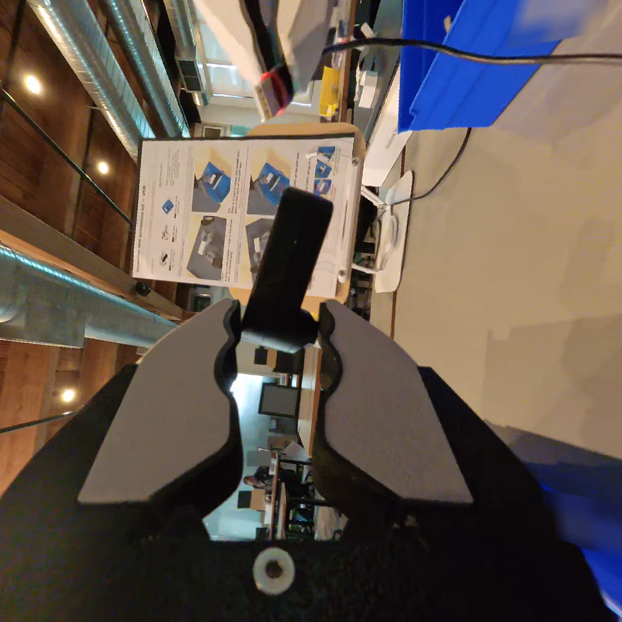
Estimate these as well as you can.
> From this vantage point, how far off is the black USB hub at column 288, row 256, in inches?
I'd estimate 5.0 inches.
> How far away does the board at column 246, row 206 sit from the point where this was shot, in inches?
Roughly 26.6 inches.
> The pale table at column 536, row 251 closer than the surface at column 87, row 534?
no
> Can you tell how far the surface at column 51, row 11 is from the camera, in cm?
Estimated at 256.7 centimetres.
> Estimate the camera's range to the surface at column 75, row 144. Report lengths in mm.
It's about 3377 millimetres away.
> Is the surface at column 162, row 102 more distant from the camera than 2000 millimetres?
yes
